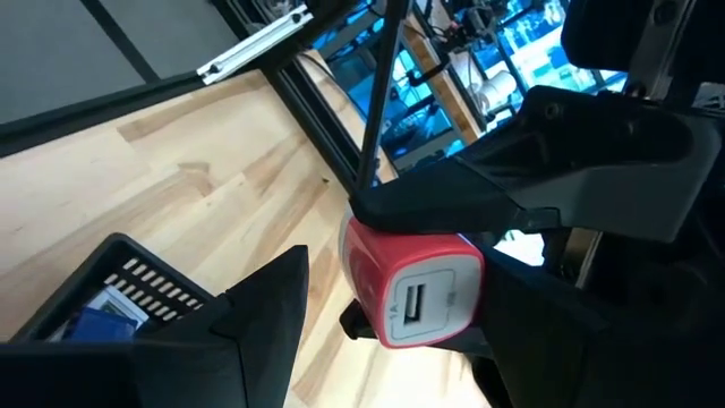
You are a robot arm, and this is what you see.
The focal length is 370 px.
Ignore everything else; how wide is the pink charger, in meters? approx. 0.036m
